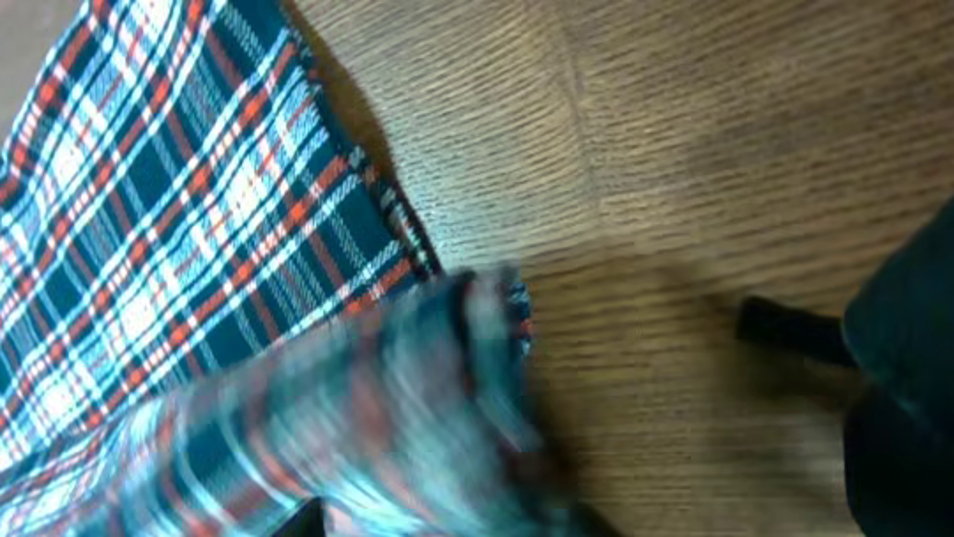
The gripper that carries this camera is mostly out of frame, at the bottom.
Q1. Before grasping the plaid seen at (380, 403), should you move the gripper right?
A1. No.

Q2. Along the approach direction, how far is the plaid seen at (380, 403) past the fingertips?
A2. 4.1 centimeters.

